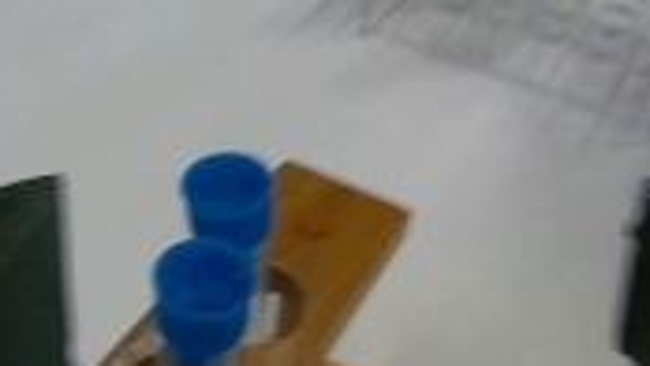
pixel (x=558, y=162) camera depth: 0.357m
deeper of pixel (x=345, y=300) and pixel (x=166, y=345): Pixel (x=345, y=300)
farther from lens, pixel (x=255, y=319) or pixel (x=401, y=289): Pixel (x=401, y=289)
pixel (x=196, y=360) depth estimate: 0.127m
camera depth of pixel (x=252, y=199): 0.142m
